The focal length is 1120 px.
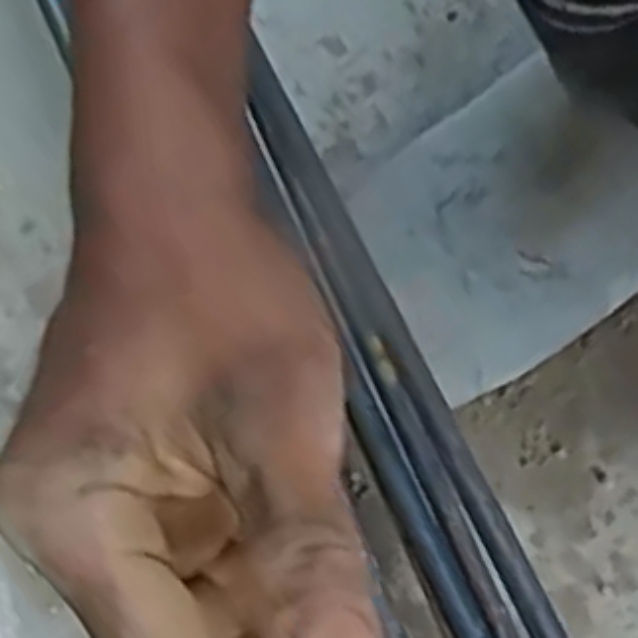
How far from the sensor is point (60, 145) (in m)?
0.523

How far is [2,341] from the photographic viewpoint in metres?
0.478

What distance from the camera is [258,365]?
0.212m

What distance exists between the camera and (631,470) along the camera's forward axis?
476mm

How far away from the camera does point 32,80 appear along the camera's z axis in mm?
533

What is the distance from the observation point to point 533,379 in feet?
1.565

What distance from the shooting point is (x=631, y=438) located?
18.84 inches
